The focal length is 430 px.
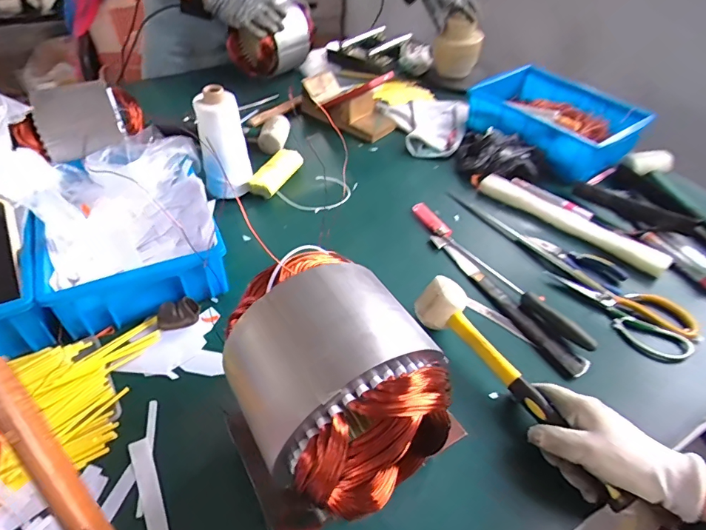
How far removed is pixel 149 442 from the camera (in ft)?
1.43

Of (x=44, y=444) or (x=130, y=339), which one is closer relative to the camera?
(x=44, y=444)

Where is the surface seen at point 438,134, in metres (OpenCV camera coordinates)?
(0.171, -0.261, 0.869)

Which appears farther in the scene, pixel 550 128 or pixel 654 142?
pixel 654 142

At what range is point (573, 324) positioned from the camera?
1.799 ft

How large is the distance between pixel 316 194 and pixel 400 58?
635 millimetres

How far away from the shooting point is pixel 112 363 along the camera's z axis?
0.49m

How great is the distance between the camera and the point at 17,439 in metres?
0.25

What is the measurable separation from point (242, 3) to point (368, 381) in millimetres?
961

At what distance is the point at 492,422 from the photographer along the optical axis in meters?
0.48

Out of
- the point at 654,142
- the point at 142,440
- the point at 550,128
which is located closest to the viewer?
the point at 142,440

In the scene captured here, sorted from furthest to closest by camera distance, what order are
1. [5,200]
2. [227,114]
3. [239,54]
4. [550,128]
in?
1. [239,54]
2. [550,128]
3. [227,114]
4. [5,200]

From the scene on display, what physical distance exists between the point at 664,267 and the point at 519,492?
43.5 centimetres

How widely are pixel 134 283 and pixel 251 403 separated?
10.47 inches

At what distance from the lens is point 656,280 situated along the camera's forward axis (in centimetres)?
64.5

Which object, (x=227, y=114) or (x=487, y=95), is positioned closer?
(x=227, y=114)

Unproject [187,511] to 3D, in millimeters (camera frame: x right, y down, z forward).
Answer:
(-152, 226, 398)

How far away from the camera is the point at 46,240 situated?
1.685 feet

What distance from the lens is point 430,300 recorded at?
1.715ft

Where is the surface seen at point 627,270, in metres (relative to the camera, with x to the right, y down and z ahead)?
(0.411, 0.008, 0.649)

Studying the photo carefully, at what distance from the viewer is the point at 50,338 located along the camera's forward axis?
49.7 centimetres

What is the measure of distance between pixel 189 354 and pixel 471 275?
39.3 centimetres

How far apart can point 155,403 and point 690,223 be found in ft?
2.67
